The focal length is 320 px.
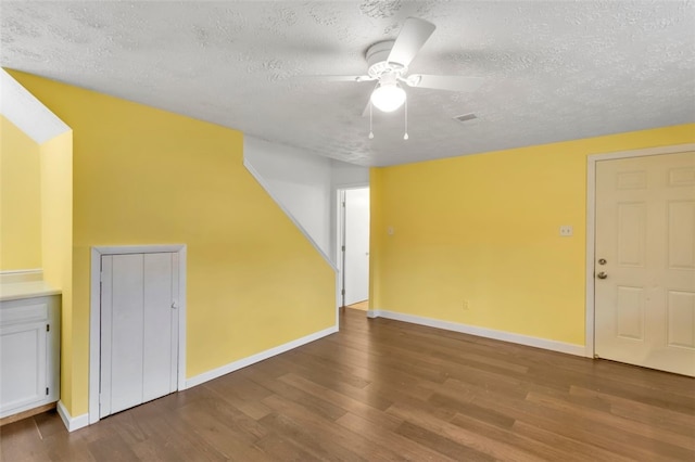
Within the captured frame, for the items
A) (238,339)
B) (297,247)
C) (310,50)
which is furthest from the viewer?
(297,247)

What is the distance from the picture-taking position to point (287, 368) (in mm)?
3209

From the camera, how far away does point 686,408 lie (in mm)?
2494

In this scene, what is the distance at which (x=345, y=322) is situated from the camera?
4.80m

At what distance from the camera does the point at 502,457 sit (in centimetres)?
198

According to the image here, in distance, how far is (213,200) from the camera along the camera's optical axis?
9.89 feet

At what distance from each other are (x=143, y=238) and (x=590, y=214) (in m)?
4.33

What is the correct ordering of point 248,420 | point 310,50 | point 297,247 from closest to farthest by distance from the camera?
point 310,50 → point 248,420 → point 297,247

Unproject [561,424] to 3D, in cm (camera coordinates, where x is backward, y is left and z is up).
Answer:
(-230, -153, -138)

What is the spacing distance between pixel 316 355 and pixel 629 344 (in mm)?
3225

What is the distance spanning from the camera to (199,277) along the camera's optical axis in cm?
290

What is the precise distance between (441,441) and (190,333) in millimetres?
2171

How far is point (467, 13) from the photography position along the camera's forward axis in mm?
1469

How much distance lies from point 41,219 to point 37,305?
3.18ft

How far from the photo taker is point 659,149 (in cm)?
311

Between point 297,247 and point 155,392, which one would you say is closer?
point 155,392

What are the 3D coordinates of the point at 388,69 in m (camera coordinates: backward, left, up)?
(-1.75, -0.22, 0.87)

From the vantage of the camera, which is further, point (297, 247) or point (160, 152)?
point (297, 247)

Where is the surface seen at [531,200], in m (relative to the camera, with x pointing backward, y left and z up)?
(-3.81, -2.17, 0.37)

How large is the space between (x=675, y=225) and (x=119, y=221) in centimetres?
489

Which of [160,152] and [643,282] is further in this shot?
[643,282]

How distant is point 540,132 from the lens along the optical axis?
3273 mm

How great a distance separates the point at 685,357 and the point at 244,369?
13.8 feet
